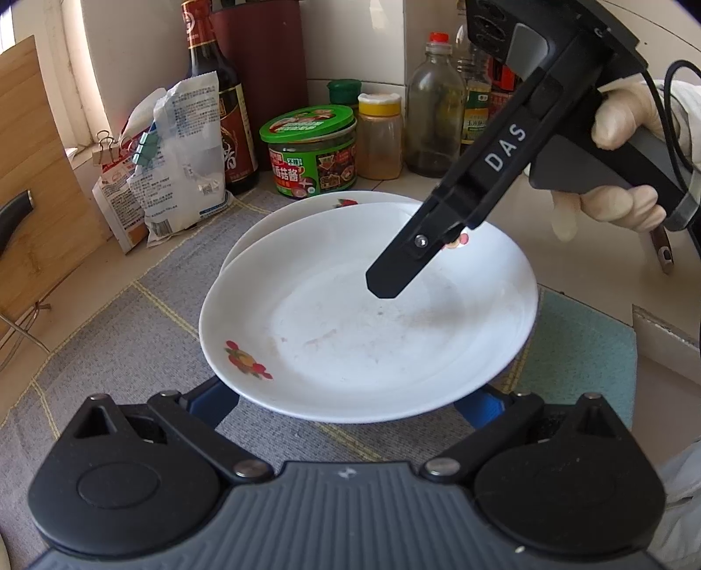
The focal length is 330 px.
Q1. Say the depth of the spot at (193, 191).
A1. 29.9 cm

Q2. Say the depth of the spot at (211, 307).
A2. 15.7 cm

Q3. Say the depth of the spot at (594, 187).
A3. 13.4 cm

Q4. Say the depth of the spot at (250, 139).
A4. 34.0 cm

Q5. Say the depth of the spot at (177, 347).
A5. 21.7 cm

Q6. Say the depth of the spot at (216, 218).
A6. 32.7 cm

